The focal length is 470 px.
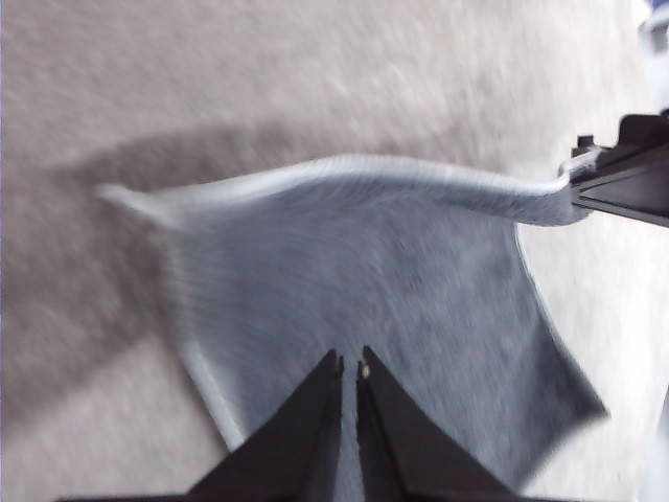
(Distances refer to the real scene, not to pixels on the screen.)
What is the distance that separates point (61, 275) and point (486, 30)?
27.9 centimetres

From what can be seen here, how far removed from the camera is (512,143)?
1.025ft

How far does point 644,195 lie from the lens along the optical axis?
0.727 feet

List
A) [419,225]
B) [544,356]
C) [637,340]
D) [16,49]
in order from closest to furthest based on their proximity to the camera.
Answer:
[16,49] → [419,225] → [544,356] → [637,340]

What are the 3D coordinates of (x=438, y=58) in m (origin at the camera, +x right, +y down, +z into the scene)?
(0.049, -0.104, 0.258)

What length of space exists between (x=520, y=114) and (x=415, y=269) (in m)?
0.166

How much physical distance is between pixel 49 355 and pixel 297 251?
82 millimetres

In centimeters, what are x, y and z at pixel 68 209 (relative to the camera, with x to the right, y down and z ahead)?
(-7.5, -1.1, 12.8)

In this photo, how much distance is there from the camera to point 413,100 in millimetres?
239

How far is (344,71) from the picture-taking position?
0.206 meters

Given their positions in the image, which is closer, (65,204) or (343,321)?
(65,204)

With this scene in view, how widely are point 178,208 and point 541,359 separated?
0.847 ft

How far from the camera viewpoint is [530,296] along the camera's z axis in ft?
1.012

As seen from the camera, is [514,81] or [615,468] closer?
[514,81]

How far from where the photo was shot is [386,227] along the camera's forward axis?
21.1cm

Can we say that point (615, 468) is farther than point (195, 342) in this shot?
Yes

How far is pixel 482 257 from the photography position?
10.56 inches

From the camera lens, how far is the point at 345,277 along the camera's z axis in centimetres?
19.1

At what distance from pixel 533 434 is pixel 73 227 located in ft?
0.920

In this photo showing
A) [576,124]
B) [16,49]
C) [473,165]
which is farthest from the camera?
[576,124]

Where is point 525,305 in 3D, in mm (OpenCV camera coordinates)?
(112, 35, 302)

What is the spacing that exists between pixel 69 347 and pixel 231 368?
1.87 inches

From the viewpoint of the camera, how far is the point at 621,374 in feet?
1.419
